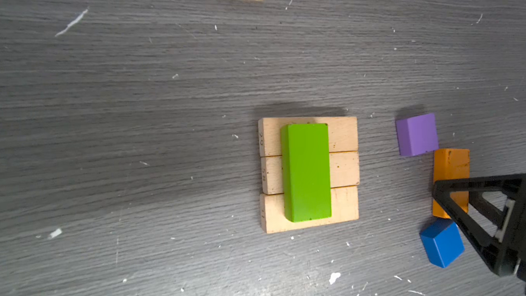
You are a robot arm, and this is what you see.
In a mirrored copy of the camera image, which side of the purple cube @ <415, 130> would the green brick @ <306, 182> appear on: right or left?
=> right
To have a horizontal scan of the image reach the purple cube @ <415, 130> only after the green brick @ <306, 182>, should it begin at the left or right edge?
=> left
